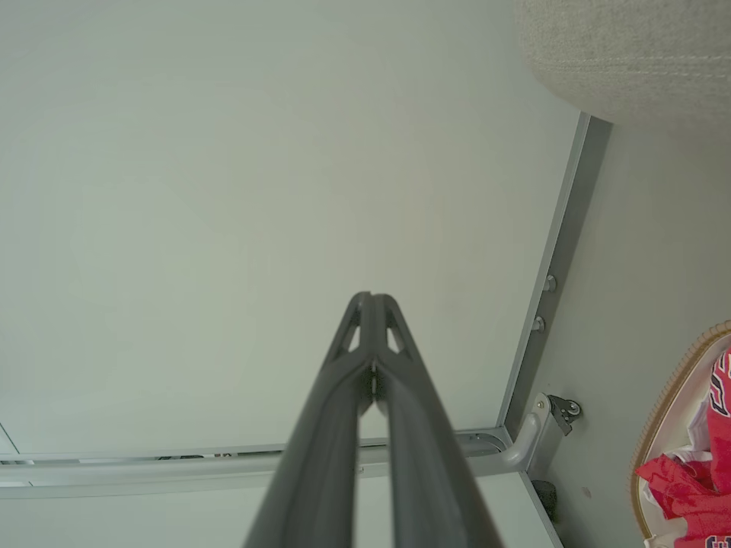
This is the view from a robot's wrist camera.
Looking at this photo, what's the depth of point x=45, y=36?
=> 483 mm
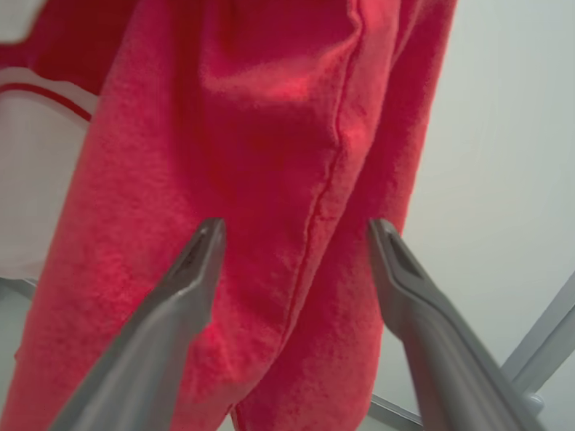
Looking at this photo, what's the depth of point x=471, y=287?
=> 592 mm
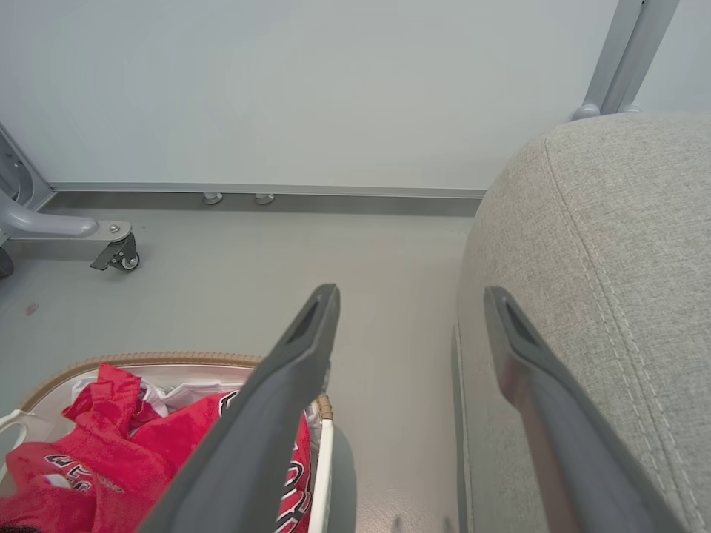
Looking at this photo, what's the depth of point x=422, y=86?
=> 515 mm
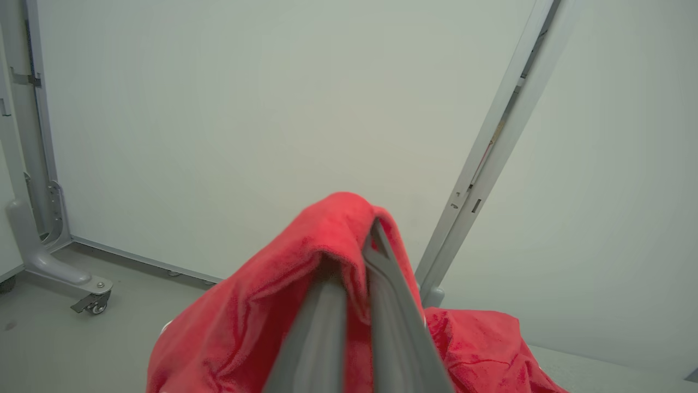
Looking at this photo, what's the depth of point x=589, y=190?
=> 572 mm
